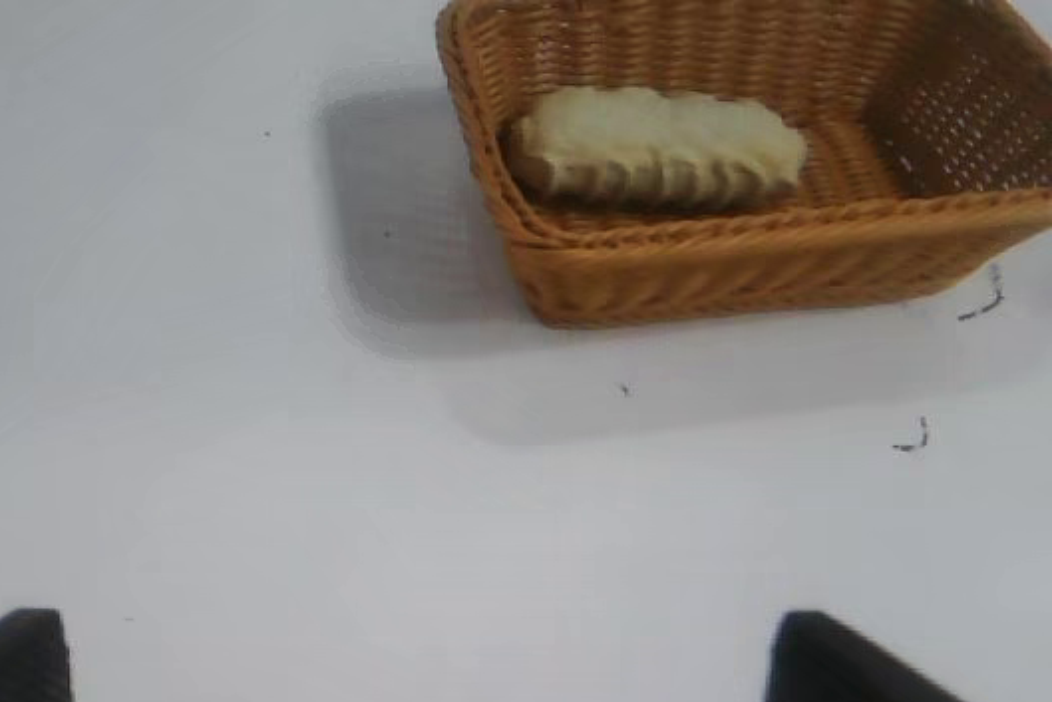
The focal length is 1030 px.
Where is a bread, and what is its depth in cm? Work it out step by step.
Pixel: (657, 150)
Endpoints: (510, 144), (806, 155)
Apparent size = sqrt((806 - 510)^2 + (155 - 144)^2) = 296 px
True size: about 13.1 cm
Distance from the camera = focal length * true size / apparent size = 1030 * 13.1 / 296 = 45.6 cm
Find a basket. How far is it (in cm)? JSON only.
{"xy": [734, 279], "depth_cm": 40.8}
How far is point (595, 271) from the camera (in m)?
0.380
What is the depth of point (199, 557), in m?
0.372
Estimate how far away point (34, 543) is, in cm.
37.6
